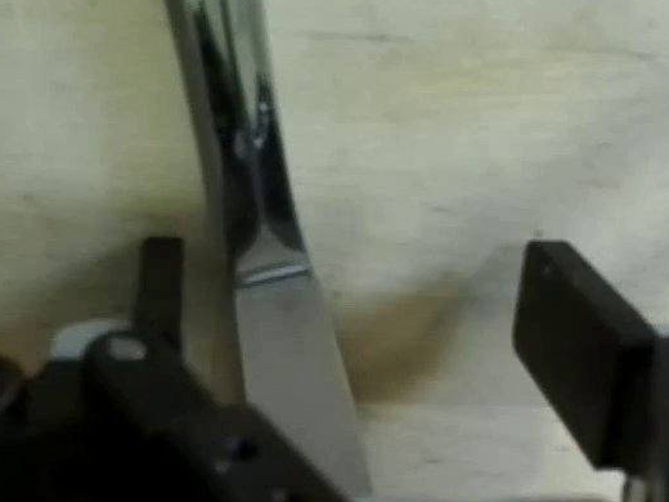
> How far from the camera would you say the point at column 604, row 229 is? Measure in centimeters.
roughly 18.0 centimeters
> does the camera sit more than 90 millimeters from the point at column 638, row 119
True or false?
true
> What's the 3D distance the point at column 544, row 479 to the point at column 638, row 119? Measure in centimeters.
roughly 7.7 centimeters
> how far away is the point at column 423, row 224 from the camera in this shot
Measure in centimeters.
roughly 17.2 centimeters
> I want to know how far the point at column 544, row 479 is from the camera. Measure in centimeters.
roughly 20.4 centimeters
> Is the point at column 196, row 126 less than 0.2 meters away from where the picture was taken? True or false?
true
